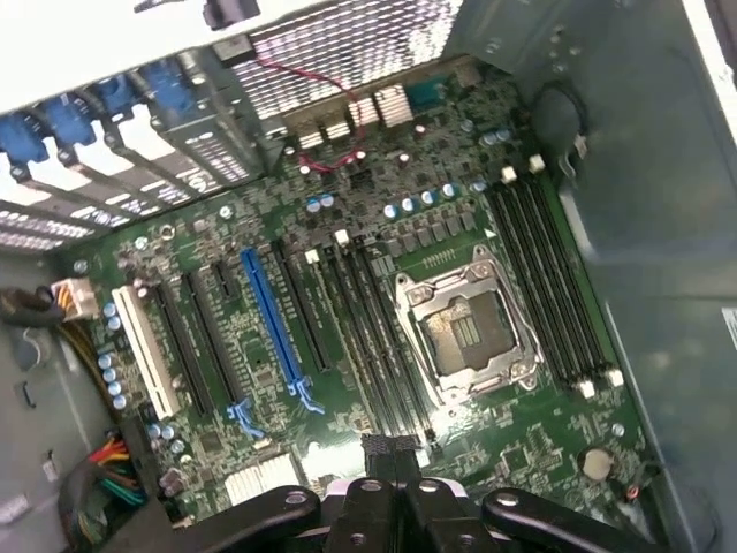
> Hey, which is nearer the camera, the spot at <705, 116> or the spot at <350, 180>?
a: the spot at <350, 180>
b: the spot at <705, 116>
b: the spot at <705, 116>
> depth from camera for the spot at <225, 233>
a: 84.2 centimetres
b: 141.4 centimetres
c: 29.8 centimetres
d: 50.1 centimetres
c: 29.8 centimetres
> the depth at the spot at <431, 398>?
a: 49.9 centimetres
b: 30.0 centimetres
c: 82.9 centimetres
b: 30.0 centimetres
> From where this photo was taken, how far away is the spot at <289, 429>?
a: 29.7 centimetres
b: 7.8 centimetres
c: 15.2 centimetres
a: 29.7 centimetres
